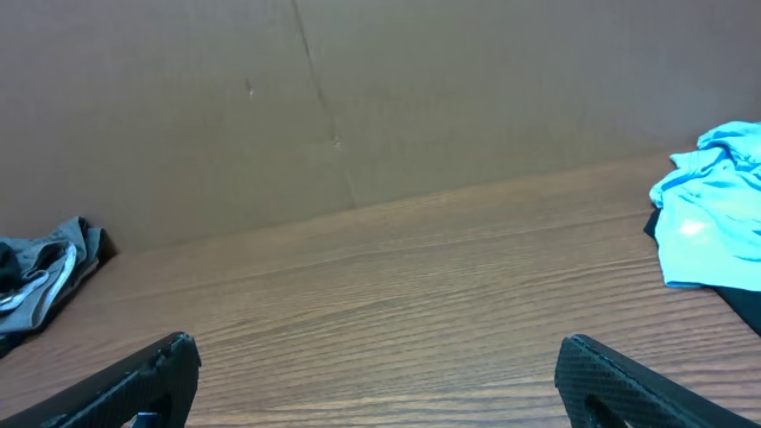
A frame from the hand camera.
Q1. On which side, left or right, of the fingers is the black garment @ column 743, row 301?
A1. Right.

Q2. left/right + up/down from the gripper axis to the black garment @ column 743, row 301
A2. Right: 289 mm, down: 119 mm.

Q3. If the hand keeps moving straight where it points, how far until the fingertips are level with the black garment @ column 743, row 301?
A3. 176 mm.

